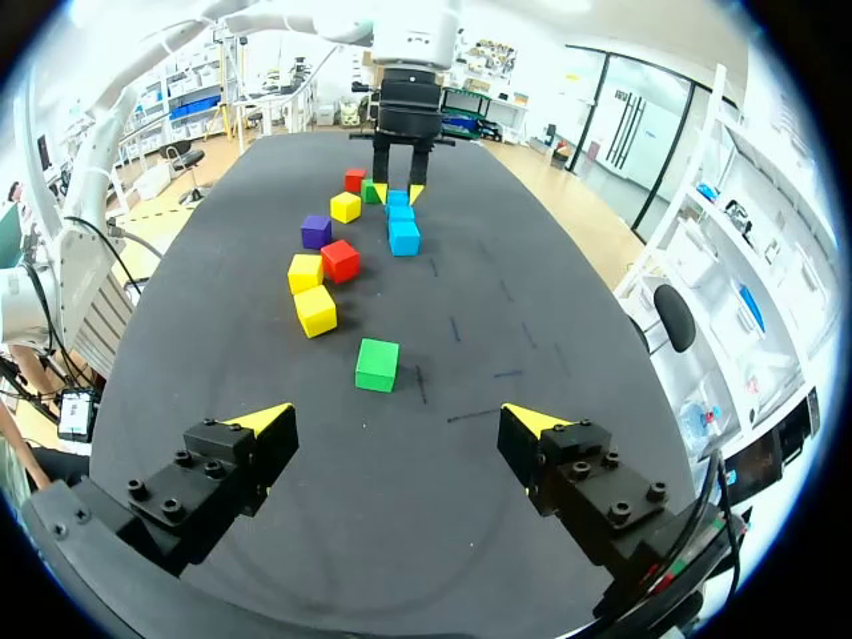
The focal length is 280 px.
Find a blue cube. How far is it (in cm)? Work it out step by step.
Location: (404, 236)
Edges: (404, 221), (404, 256)
Size in pixels = 256 − 221 = 35 px
True size ≈ 4.3 cm
Depth = focal length × true size / size in pixels = 280 × 4.3 / 35 = 34.4 cm
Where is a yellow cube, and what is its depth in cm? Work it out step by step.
Location: (314, 305)
Edges: (307, 289), (324, 331)
Size in pixels = √((324 − 307)² + (331 − 289)²) = 45 px
True size ≈ 4.1 cm
Depth = focal length × true size / size in pixels = 280 × 4.1 / 45 = 25.5 cm
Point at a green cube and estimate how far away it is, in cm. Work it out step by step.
Location: (377, 356)
Edges: (372, 389), (381, 340)
Size in pixels = √((381 − 372)² + (389 − 340)²) = 50 px
True size ≈ 4.0 cm
Depth = focal length × true size / size in pixels = 280 × 4.0 / 50 = 22.4 cm
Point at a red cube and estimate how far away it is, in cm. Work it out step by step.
Location: (341, 260)
Edges: (338, 241), (344, 281)
Size in pixels = √((344 − 338)² + (281 − 241)²) = 40 px
True size ≈ 4.3 cm
Depth = focal length × true size / size in pixels = 280 × 4.3 / 40 = 30.1 cm
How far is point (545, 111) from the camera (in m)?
3.31
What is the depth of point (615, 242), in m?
2.17
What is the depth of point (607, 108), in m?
2.53
